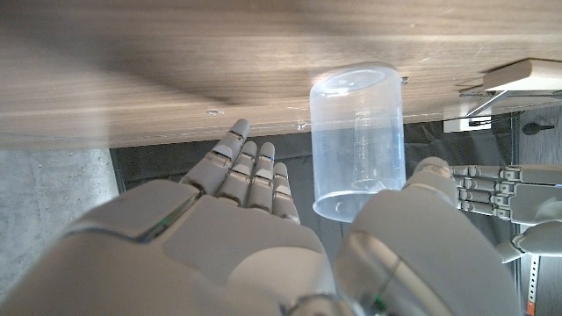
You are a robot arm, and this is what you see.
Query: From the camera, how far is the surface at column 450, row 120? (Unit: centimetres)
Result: Roughly 79cm
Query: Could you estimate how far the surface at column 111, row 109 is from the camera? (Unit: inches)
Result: Roughly 7in
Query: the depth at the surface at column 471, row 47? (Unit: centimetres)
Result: Roughly 12cm
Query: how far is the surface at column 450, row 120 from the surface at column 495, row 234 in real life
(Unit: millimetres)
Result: Roughly 536mm
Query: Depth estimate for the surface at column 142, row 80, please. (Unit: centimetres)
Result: Roughly 12cm
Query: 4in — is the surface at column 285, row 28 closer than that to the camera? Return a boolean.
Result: True
